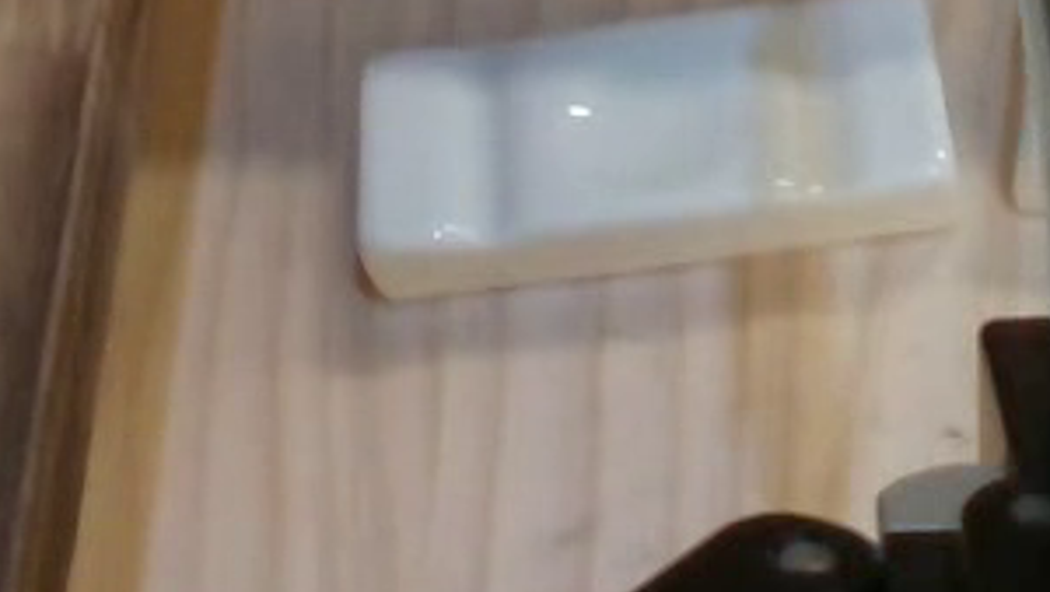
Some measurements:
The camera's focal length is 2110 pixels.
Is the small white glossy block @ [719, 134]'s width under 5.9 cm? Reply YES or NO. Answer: YES.
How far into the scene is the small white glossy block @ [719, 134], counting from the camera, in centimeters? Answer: 36.7
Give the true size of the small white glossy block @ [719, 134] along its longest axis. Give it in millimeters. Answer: 102
